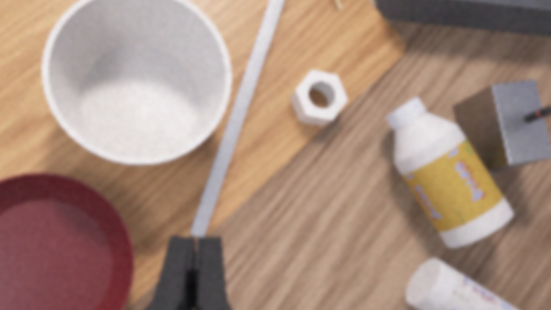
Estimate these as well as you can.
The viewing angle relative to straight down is 18°.
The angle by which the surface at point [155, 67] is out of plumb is 90°.
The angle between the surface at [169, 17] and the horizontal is 79°.
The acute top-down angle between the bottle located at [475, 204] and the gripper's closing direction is 57°.
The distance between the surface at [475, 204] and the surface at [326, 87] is 15.2 cm.
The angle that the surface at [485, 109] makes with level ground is 89°.
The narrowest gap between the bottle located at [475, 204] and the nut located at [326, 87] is 3.5 cm.
